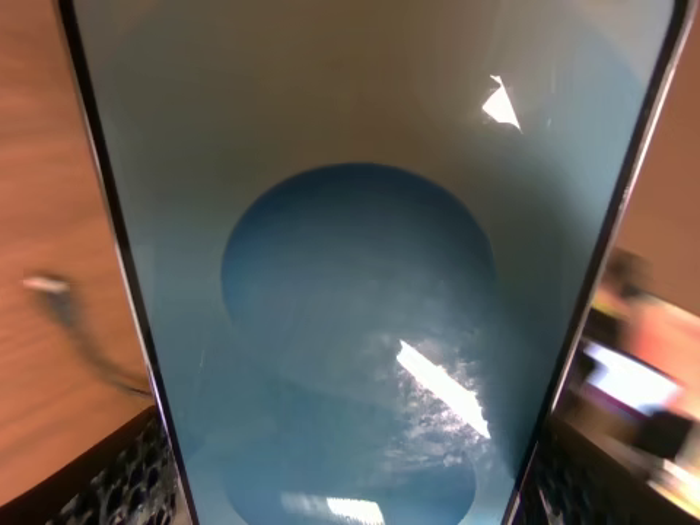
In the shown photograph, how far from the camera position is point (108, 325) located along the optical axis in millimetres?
282

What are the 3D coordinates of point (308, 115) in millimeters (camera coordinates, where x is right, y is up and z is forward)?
(-6, 20, 65)

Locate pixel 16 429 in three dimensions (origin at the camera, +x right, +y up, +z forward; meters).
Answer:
(-0.196, -0.098, 0.275)

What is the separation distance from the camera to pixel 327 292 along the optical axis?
0.076 metres

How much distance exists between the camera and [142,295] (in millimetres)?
75

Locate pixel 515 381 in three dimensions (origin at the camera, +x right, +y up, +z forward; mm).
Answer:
(29, -21, 82)

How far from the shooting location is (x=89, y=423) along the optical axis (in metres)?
0.317

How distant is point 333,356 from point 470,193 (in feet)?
0.116

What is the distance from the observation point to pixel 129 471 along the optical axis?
7.3 cm

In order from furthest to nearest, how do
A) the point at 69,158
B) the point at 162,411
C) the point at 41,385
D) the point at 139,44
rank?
1. the point at 41,385
2. the point at 69,158
3. the point at 162,411
4. the point at 139,44

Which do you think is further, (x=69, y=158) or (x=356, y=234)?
(x=69, y=158)

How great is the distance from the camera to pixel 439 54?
6.1 cm

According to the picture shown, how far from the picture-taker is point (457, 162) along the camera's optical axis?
6.7 cm

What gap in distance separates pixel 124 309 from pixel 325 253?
252 millimetres

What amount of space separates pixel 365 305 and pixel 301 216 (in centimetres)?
1.8

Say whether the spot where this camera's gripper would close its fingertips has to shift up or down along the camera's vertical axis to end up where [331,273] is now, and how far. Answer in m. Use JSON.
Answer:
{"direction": "up", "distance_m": 0.032}

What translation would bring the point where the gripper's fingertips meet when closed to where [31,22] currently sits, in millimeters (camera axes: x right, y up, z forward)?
(-118, 123, 79)

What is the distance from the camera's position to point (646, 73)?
6.0 cm

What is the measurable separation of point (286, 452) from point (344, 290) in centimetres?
3.7

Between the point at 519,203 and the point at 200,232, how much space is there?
0.156ft

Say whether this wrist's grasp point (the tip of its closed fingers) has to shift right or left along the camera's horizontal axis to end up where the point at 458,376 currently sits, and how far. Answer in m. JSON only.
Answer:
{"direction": "right", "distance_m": 0.020}

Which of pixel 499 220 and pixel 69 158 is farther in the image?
pixel 69 158

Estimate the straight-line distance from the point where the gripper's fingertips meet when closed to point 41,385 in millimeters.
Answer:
251

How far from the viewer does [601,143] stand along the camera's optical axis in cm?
6.5

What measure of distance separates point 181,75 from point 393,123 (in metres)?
0.029

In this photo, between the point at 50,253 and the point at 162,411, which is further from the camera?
the point at 50,253

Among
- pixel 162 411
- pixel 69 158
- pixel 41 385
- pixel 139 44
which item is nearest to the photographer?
pixel 139 44
